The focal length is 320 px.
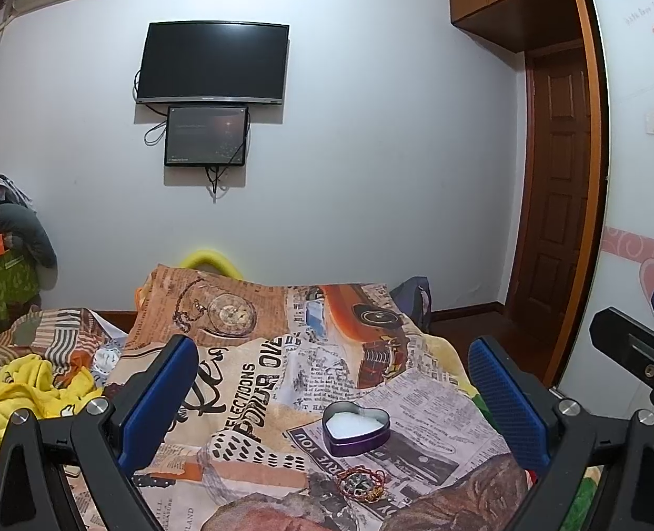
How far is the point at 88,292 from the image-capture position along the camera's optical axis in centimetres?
141.5

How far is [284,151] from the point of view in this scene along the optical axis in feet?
5.054

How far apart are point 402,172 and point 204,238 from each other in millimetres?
1138

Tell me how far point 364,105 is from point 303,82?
35.8cm

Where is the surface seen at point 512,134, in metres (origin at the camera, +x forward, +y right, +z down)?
(1.929, 1.342, -0.930)

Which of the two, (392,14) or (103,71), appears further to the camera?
(392,14)

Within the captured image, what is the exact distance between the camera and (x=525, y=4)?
1.061 m

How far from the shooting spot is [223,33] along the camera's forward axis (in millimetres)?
1212

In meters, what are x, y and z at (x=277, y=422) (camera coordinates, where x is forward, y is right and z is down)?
(0.446, -0.076, 0.239)

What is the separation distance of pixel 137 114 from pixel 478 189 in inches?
81.97

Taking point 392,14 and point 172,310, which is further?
point 392,14

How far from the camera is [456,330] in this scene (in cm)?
203.9

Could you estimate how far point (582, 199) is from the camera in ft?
4.878

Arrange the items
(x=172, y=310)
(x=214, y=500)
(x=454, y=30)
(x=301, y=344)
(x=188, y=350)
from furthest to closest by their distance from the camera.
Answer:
(x=454, y=30)
(x=172, y=310)
(x=301, y=344)
(x=214, y=500)
(x=188, y=350)

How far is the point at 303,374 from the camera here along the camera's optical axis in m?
0.565

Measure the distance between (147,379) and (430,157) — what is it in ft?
6.382

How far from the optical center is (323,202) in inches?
65.88

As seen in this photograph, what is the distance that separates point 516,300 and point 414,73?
5.641 feet

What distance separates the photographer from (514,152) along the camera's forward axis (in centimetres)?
197.6

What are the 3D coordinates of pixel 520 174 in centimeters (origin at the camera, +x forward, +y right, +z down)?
(197.7, 140.2, -64.0)

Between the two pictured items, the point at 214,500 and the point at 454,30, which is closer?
the point at 214,500

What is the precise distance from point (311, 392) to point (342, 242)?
1.285 metres

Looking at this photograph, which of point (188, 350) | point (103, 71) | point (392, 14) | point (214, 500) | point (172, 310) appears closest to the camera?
point (188, 350)
